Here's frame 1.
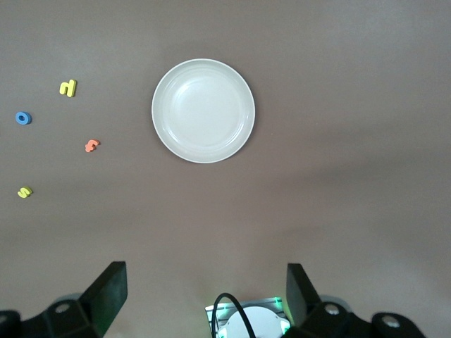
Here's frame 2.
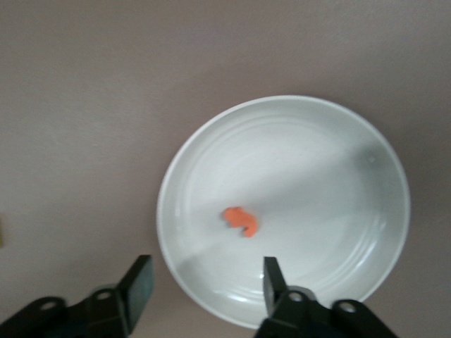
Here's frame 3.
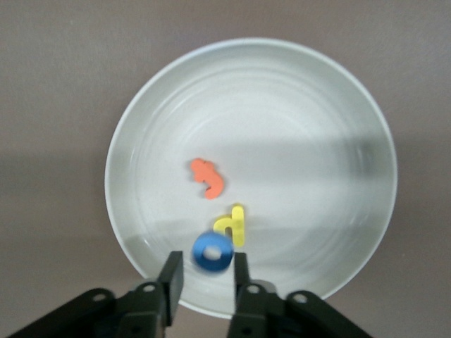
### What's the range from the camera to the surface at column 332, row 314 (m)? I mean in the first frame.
It's 0.100 meters away.

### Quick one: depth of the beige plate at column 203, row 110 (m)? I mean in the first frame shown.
0.542 meters from the camera.

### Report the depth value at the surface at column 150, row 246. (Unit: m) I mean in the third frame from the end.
Roughly 0.641 meters.

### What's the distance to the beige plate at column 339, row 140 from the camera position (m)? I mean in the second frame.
Depth: 0.217 meters.

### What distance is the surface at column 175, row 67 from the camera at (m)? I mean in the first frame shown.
It's roughly 0.498 meters from the lens.

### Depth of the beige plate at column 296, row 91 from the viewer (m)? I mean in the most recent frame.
Roughly 0.189 meters from the viewpoint.

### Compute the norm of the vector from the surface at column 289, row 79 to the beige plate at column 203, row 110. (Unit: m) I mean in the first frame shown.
Close to 0.180 meters.

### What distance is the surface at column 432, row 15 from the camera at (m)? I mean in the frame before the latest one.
Roughly 0.207 meters from the viewpoint.

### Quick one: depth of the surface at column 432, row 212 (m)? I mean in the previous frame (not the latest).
It's about 0.238 meters away.

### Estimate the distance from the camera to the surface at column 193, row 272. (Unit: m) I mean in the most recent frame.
Around 0.214 meters.

